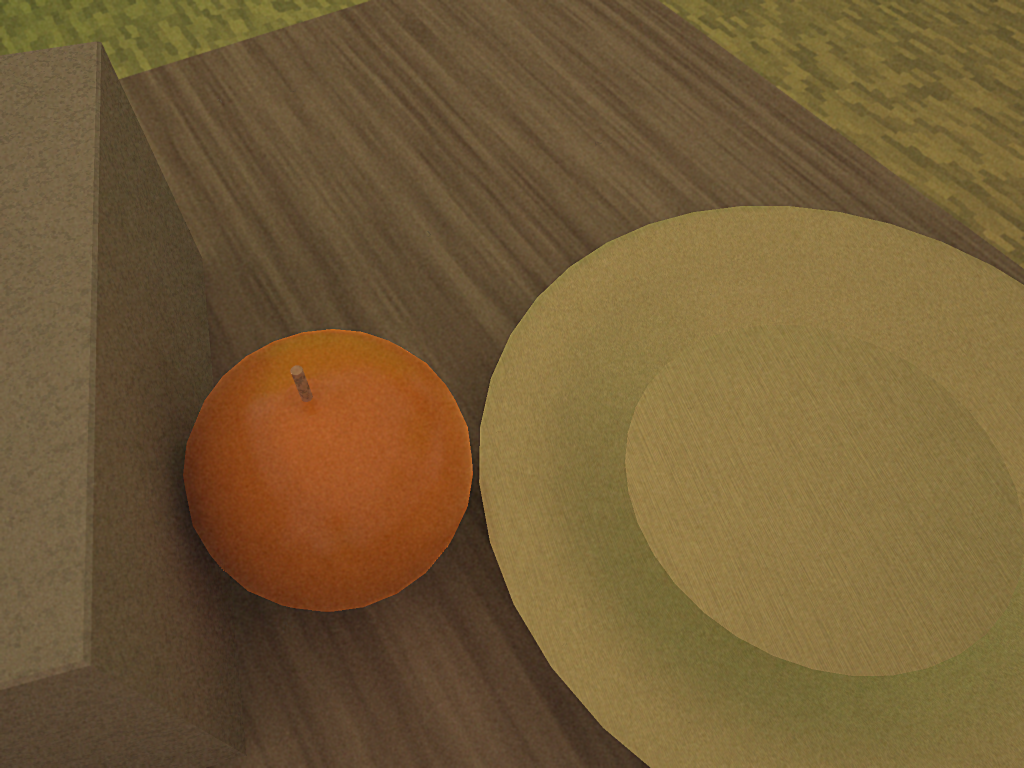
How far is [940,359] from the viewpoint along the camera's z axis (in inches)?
9.68

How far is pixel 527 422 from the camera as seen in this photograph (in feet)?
0.727

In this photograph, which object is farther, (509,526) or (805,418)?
(805,418)

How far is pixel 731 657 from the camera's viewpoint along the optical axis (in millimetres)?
192

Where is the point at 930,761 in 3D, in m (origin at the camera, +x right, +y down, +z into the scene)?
(0.096, 0.086, 0.174)

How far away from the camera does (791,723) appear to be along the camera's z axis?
18.0 centimetres

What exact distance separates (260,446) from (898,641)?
0.546ft

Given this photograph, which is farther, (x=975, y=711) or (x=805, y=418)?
(x=805, y=418)

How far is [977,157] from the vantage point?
1564mm

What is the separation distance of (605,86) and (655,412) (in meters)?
0.174

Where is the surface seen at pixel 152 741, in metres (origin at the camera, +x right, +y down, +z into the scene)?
(-0.073, 0.072, 0.154)

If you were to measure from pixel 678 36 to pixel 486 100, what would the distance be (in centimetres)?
10.3

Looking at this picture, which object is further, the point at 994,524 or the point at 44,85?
the point at 994,524

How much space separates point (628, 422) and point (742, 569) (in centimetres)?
5.4

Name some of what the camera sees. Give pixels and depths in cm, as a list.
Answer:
- plate (771, 492): 22.1 cm

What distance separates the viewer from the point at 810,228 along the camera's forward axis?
0.871 feet

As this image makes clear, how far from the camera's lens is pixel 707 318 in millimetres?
255

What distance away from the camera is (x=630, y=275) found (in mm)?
255
